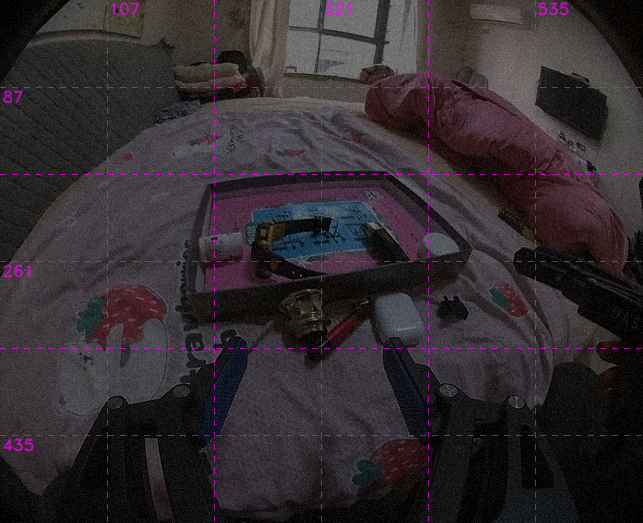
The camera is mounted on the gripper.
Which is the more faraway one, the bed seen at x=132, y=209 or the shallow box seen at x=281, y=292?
The bed
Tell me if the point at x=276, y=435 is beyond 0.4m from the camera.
No
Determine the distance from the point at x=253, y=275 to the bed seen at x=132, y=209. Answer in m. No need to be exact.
Roughly 0.28m
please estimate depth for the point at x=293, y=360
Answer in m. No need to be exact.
Roughly 0.19m
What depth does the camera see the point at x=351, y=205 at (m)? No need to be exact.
Roughly 0.36m
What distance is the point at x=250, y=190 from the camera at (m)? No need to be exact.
Roughly 0.36m
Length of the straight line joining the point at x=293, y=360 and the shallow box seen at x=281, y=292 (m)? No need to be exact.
Roughly 0.06m
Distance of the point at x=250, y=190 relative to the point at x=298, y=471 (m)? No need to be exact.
Roughly 0.36m
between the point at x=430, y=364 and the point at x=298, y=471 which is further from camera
The point at x=430, y=364
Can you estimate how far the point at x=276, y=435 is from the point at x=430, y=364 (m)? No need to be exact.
Roughly 0.14m
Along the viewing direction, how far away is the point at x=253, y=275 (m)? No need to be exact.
Roughly 0.25m
